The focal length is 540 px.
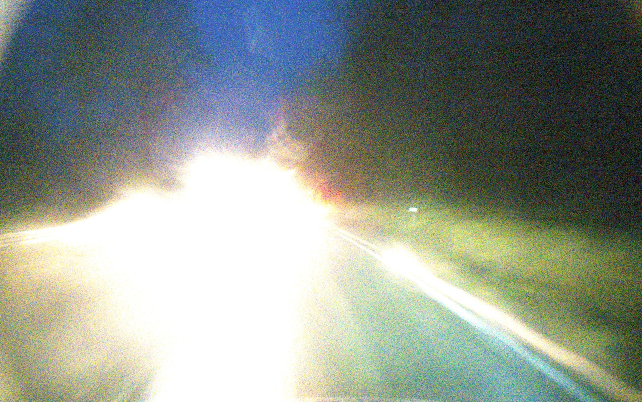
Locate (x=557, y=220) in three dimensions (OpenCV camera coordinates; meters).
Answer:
(5.51, 0.51, 12.85)

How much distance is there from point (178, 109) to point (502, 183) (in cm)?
2393

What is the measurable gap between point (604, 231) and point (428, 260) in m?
3.54

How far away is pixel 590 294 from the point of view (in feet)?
24.8

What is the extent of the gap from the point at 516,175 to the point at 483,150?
636 cm

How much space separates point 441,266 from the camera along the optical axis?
424 inches

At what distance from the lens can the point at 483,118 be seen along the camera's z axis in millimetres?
27730

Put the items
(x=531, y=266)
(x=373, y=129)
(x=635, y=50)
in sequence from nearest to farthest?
(x=531, y=266)
(x=635, y=50)
(x=373, y=129)

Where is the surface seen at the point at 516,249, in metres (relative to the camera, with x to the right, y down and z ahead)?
(3.91, 1.02, 11.13)

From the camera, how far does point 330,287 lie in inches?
362

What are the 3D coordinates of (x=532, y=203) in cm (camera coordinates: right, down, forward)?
(651, 17, 1704)

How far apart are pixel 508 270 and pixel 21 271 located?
9408mm

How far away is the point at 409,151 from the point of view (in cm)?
3690

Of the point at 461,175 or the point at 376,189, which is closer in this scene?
the point at 461,175

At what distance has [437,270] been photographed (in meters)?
10.7

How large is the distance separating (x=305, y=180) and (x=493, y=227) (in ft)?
35.5

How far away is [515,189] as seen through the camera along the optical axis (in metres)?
17.6

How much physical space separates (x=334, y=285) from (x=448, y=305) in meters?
2.27

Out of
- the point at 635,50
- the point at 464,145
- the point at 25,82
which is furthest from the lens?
the point at 464,145

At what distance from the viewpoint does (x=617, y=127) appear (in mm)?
12146

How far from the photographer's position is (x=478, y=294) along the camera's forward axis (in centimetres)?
820

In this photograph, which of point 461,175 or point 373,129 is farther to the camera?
point 373,129
